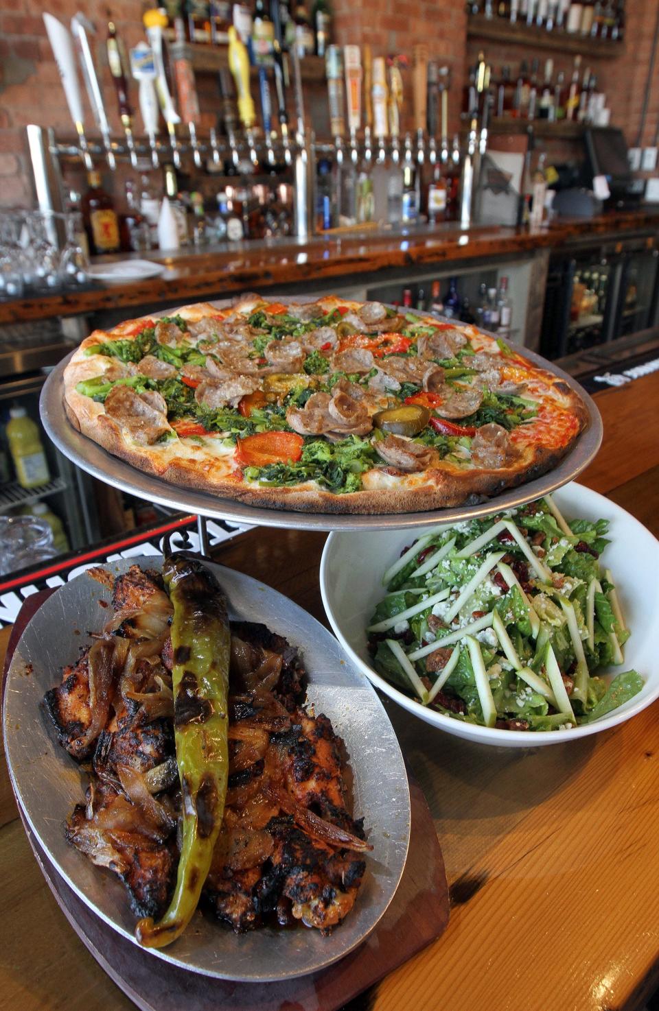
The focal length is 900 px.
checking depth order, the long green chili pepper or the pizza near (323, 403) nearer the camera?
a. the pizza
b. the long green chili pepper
b
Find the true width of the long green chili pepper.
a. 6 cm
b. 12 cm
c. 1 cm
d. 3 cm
d
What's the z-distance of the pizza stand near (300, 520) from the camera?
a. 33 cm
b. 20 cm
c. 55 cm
c
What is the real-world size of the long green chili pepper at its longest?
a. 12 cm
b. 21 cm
b
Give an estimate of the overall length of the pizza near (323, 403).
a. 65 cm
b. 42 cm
b
